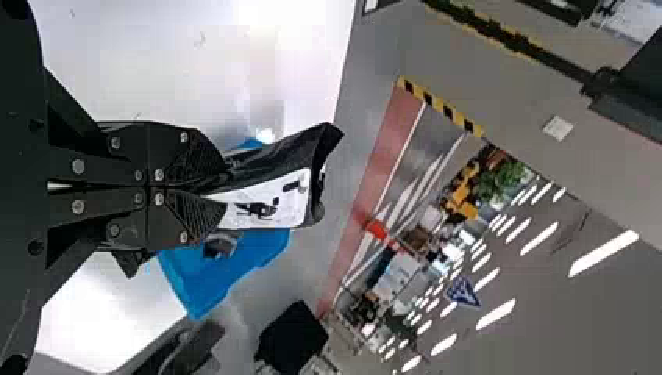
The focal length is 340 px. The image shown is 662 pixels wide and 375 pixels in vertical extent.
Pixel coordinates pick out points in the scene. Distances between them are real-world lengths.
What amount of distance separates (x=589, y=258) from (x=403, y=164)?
2591 millimetres

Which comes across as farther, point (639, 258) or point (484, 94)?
point (639, 258)

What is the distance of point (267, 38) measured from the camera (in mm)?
427

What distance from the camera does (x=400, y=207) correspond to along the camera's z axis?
6152 mm

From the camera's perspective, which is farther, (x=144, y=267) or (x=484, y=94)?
(x=484, y=94)

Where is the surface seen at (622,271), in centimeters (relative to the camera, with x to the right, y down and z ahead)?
(317.0, 92.6, 364.9)

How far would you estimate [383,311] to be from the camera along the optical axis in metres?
8.128

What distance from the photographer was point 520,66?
206.5cm

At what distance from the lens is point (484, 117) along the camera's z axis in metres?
2.374

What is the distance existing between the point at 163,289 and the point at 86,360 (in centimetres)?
15.7

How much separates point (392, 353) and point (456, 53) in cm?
656.4

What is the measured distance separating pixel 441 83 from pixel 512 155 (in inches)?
28.46

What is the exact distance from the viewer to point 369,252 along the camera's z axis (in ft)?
21.661

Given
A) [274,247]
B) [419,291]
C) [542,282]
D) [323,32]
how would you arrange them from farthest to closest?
[419,291] → [542,282] → [274,247] → [323,32]

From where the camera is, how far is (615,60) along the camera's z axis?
2008 mm

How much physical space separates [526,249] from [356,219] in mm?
3634

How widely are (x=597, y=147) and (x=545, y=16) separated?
3.010 ft

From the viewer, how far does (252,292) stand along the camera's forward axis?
329.6cm

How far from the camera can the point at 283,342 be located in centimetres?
452.6

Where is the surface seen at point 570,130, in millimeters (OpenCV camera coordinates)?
(1467, -342, 2053)

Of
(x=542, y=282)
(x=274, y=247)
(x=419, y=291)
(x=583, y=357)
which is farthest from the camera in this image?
(x=419, y=291)

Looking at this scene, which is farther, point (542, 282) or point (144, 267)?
point (542, 282)

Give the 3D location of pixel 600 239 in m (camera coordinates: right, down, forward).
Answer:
(3.530, 0.704, 4.391)
